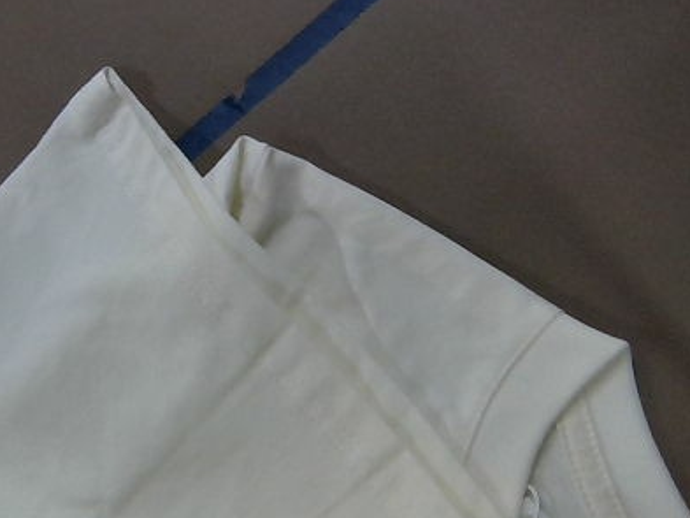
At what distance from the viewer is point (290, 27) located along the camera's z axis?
0.935 feet

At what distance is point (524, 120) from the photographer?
0.267m

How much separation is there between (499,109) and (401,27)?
44 millimetres

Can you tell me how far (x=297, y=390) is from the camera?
0.281m

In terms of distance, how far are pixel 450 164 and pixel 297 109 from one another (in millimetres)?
57

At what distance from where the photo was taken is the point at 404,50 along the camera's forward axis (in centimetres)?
27.6

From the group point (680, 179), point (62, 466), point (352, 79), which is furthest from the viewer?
point (62, 466)

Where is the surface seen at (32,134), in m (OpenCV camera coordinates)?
(-0.122, -0.049, 0.309)

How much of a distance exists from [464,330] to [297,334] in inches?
2.21

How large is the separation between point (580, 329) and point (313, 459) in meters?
0.098

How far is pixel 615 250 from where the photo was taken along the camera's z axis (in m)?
0.261

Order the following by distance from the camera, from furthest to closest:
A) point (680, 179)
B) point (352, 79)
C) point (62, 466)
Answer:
point (62, 466), point (352, 79), point (680, 179)

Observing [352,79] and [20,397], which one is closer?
[352,79]

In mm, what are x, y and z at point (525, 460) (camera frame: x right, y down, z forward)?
(57, 63, 265)

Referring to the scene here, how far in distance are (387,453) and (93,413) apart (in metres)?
0.109

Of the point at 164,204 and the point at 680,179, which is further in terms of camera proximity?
the point at 164,204

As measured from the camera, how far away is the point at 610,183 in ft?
0.856

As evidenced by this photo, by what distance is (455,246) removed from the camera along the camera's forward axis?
270 mm

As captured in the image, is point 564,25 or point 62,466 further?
point 62,466

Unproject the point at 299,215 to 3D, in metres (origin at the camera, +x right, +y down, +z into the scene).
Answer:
(-0.016, -0.015, 0.280)

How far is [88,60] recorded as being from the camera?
304 millimetres

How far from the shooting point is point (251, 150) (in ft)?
0.928
